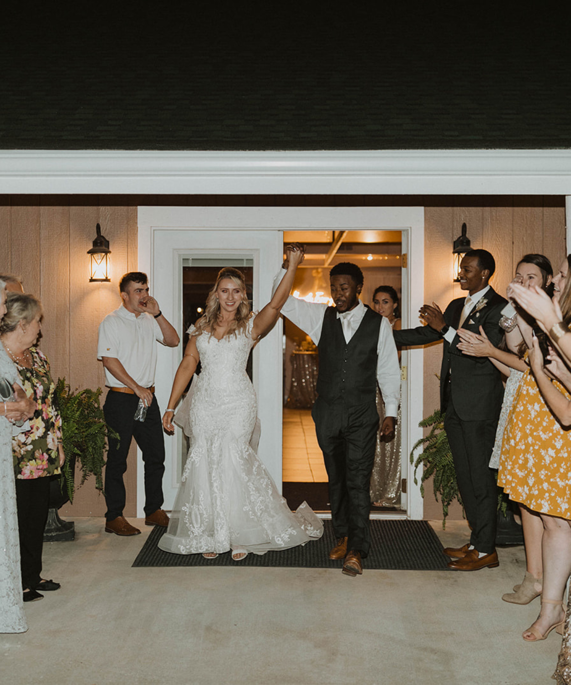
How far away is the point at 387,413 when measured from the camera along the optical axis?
4.27 meters

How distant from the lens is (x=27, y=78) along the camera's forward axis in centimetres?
453

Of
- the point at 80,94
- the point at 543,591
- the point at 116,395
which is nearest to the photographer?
the point at 543,591

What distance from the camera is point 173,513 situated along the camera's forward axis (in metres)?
4.58

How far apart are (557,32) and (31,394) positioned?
5.11 m

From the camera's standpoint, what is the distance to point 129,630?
334 cm

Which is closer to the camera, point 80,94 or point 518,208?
point 80,94

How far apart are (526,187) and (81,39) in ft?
12.6

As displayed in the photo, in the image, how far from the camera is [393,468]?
564 centimetres

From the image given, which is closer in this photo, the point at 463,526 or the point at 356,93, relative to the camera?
the point at 356,93

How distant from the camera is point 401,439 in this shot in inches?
218

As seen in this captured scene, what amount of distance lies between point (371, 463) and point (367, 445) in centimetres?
12

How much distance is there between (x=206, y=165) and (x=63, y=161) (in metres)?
0.77

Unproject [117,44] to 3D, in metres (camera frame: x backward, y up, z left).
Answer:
(-5.20, 2.36, 1.33)

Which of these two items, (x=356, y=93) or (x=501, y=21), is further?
(x=501, y=21)

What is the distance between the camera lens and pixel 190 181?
3.60m

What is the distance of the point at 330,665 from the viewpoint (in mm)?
3004

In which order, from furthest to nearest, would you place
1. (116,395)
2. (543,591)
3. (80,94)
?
(116,395), (80,94), (543,591)

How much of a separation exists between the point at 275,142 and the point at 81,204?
240 centimetres

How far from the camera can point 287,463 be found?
7812 mm

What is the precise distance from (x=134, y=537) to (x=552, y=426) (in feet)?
10.4

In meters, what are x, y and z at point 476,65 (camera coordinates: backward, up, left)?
(-4.82, 2.03, -1.40)

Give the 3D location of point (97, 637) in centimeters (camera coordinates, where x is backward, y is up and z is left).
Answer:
(-326, -147, 93)
